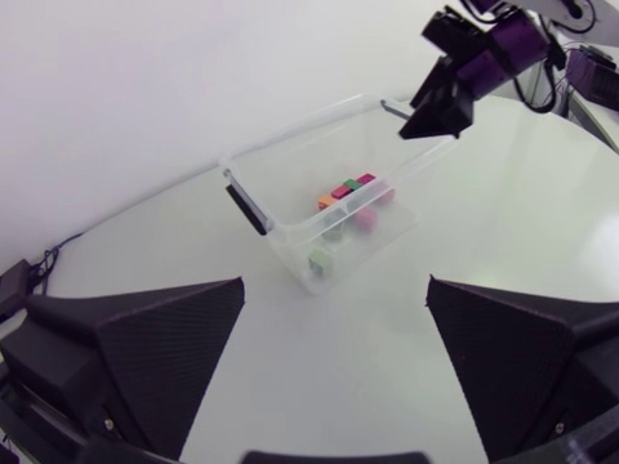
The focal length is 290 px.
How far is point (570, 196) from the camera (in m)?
0.508
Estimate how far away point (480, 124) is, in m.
0.722
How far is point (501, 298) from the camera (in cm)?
6.4
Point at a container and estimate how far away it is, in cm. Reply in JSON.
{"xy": [342, 146], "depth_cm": 48.7}
